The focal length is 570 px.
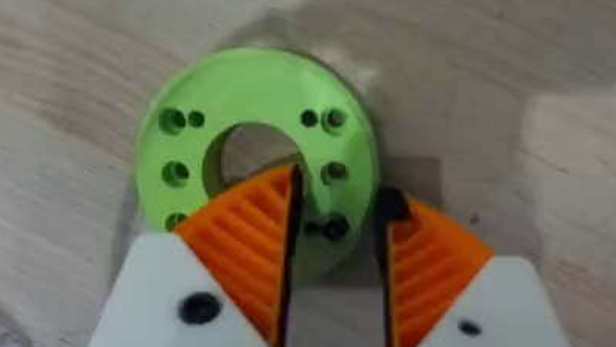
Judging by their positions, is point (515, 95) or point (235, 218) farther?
point (515, 95)

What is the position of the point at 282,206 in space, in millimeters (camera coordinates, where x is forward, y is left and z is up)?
(175, 8, -10)

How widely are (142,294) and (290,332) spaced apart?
0.342 ft

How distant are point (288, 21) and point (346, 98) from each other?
0.041m

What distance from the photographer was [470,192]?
21.5 cm

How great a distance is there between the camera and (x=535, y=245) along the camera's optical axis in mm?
217

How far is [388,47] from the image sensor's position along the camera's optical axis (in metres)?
0.208

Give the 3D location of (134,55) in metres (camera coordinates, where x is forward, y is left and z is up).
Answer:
(0.218, 0.066, 0.045)

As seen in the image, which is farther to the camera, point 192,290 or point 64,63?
point 64,63

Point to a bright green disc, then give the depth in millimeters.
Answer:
(198, 150), 196 millimeters

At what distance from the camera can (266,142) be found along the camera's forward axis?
0.713 feet

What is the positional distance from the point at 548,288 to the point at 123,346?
6.45 inches

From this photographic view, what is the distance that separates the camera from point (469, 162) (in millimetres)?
213

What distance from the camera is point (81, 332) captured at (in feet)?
0.802

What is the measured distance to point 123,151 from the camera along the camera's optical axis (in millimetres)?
226

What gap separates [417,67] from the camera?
0.682ft

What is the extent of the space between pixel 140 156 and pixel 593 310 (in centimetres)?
18.1

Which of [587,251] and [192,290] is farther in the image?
[587,251]
